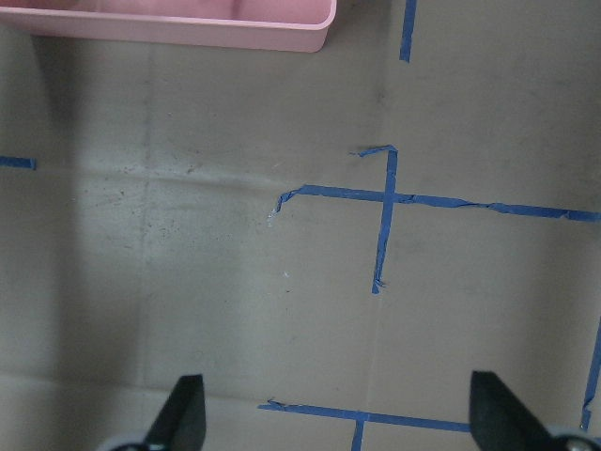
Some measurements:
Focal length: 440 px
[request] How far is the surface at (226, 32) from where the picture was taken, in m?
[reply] 0.364 m
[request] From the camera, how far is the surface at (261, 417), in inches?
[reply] 19.0 in
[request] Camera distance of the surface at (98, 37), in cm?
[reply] 42.0 cm
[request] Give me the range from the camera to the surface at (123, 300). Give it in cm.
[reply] 47.4 cm
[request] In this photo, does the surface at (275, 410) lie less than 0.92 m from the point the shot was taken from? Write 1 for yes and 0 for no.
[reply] 1
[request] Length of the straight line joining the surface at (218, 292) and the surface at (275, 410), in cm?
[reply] 14.5 cm
